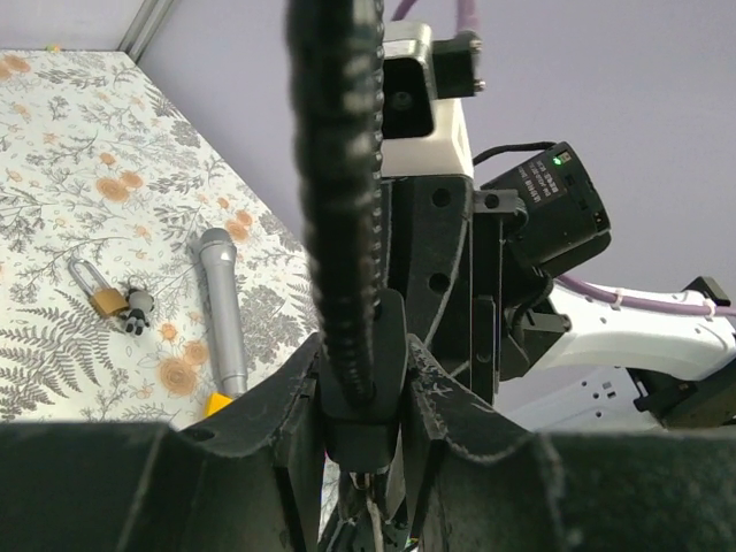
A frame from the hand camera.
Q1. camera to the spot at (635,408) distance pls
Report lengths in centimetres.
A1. Depth: 46.0 centimetres.

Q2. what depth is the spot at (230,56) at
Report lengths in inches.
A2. That's 31.8 inches.

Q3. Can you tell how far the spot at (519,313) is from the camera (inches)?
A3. Approximately 12.2 inches.

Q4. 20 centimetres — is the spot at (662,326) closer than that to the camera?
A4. no

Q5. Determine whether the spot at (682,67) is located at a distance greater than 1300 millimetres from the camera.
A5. no

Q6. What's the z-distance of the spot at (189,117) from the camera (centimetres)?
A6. About 87.2 centimetres.

